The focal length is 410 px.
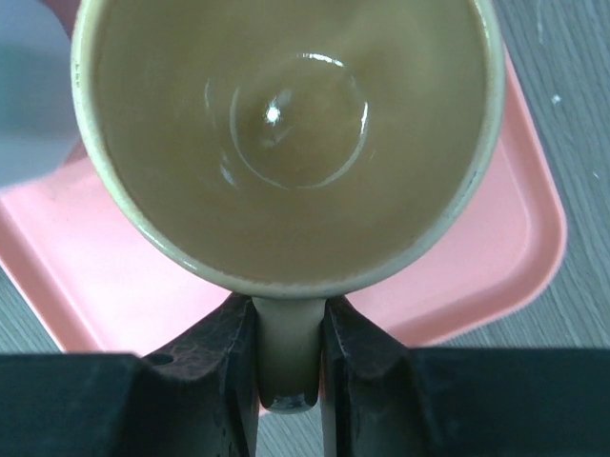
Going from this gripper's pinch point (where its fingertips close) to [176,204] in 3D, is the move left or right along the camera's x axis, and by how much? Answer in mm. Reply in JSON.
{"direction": "left", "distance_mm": 27}

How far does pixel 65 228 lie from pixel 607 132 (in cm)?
23.5

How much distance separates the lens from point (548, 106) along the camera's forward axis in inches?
6.58

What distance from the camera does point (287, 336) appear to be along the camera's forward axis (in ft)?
0.340

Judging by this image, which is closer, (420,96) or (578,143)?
(420,96)

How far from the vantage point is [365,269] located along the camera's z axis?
0.092 metres

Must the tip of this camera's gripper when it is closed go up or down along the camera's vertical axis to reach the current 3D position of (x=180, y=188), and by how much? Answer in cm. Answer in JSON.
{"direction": "up", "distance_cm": 3.0}

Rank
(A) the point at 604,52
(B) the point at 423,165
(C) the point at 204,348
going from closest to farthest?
(C) the point at 204,348 < (B) the point at 423,165 < (A) the point at 604,52

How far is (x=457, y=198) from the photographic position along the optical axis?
0.287 feet

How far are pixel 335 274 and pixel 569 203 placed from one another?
13.5 centimetres

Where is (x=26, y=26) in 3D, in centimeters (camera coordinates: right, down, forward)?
(-8.1, -5.9, 11.7)

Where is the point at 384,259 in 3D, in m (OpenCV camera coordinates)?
(0.018, 0.007, 0.092)

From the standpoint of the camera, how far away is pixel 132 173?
0.094m

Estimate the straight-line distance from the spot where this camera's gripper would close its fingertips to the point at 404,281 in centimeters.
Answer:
6.2

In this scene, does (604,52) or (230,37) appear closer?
(230,37)

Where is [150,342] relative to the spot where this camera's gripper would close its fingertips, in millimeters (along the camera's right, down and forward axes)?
(-69, 35, 46)

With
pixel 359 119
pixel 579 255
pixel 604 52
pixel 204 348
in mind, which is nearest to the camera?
pixel 204 348

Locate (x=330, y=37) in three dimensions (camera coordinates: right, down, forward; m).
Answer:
(0.008, -0.060, 0.130)

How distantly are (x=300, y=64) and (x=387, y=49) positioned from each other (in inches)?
1.37

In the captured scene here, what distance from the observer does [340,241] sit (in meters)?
0.109

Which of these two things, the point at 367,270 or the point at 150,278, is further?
the point at 150,278

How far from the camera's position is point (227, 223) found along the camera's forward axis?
11.5cm

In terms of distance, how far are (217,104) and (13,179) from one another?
2.63 inches

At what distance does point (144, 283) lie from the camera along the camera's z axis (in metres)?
0.187

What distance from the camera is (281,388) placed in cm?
10.7

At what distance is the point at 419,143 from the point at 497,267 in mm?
98

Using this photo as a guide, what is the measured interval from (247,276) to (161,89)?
0.176 ft
